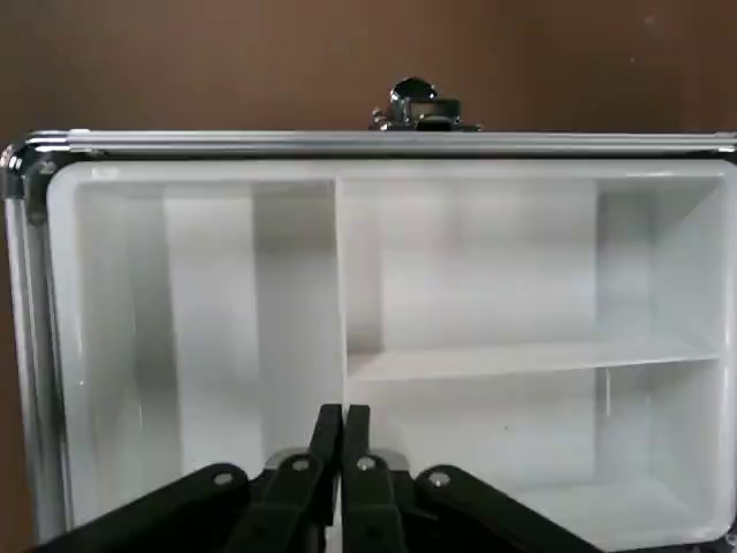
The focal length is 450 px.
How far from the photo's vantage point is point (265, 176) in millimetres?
137

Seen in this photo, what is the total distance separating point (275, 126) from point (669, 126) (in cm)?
24.2

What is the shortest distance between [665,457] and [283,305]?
17.4 cm

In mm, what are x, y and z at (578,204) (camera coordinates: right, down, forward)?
(86, -32, 184)

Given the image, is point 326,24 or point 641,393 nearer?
point 641,393

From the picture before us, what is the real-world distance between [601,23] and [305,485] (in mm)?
304

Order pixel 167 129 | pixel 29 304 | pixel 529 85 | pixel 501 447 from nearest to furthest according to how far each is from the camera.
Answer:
pixel 29 304
pixel 501 447
pixel 167 129
pixel 529 85

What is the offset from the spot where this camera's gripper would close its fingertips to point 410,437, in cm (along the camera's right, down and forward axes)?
(2.5, 1.4, 3.0)

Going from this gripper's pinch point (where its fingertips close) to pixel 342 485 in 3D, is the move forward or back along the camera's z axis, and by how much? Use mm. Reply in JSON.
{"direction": "back", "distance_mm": 53}

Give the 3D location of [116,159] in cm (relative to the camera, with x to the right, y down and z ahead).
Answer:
(-7.5, -3.6, 13.1)

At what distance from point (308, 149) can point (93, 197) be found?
70 mm

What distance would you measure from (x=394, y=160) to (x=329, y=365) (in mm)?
86

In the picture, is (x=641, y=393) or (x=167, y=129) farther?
(x=167, y=129)

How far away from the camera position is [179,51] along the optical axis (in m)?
0.238

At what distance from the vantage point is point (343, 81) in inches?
9.83

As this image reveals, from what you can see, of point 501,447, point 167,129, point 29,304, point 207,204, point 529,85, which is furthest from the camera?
point 529,85

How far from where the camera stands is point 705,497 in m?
0.174

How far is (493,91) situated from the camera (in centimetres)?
26.1

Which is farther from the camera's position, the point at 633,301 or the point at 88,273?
the point at 633,301

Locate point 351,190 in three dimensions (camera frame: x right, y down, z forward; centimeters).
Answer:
(-0.7, -3.3, 16.2)

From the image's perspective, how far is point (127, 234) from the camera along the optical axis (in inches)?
6.40

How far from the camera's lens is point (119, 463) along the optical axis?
0.154m

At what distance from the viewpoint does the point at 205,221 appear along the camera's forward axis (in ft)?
0.550

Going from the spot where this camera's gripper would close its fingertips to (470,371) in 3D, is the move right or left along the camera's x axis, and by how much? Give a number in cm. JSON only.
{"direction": "right", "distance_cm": 4.7}

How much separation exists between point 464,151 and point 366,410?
0.089 m

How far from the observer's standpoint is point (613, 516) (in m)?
0.179

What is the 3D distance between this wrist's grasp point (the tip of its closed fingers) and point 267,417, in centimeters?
4.1
